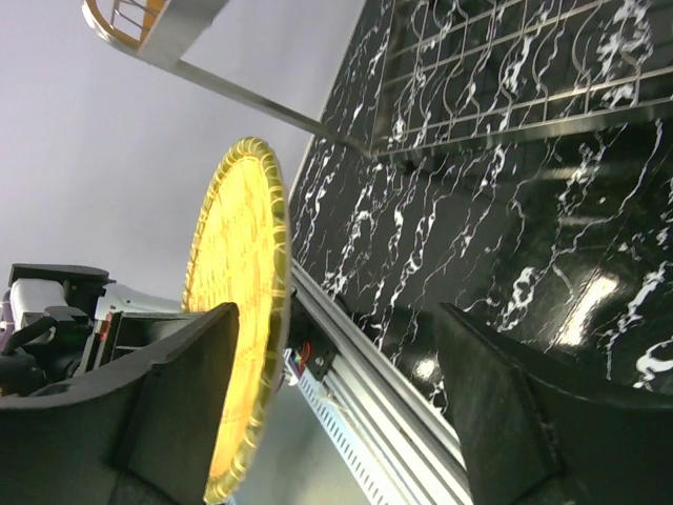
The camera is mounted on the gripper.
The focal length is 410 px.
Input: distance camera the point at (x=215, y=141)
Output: Around 32.0 in
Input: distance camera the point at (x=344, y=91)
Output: Around 30.1 in
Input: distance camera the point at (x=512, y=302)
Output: Around 17.2 in
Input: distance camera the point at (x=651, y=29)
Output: Around 14.6 in
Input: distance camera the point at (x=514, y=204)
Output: Around 17.8 in
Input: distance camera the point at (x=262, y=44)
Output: Around 30.7 in
